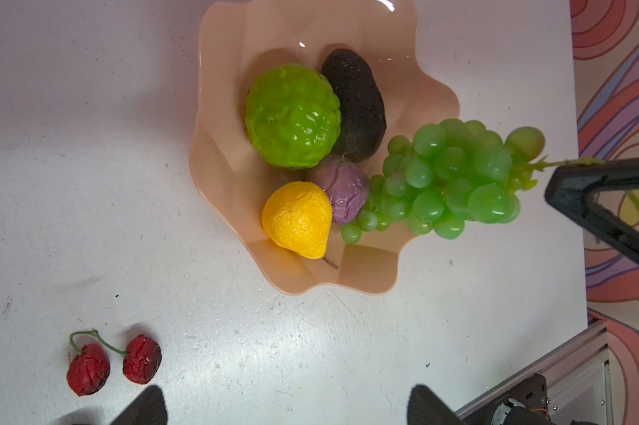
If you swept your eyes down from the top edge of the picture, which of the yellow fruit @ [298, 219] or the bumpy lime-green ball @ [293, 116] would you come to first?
the bumpy lime-green ball

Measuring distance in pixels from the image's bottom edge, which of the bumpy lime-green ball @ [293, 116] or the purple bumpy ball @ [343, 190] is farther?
the bumpy lime-green ball

